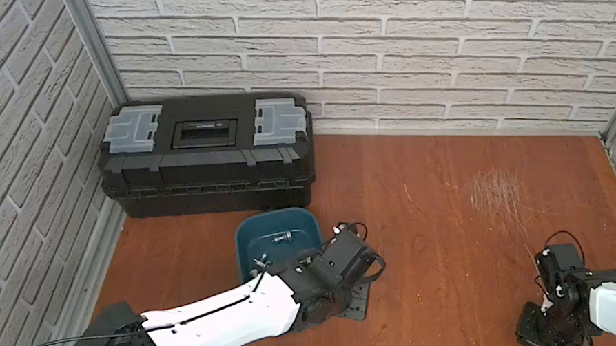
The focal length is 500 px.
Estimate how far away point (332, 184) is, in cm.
113.6
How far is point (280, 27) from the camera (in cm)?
104.9
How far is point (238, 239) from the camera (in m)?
0.962
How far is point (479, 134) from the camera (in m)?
1.248
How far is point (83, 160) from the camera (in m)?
1.032
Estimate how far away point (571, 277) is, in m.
0.678
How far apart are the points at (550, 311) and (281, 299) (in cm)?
43.6
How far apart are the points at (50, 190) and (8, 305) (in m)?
0.217
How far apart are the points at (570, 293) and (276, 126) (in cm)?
60.6
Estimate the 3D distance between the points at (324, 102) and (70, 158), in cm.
55.7
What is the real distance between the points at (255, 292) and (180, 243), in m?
0.518
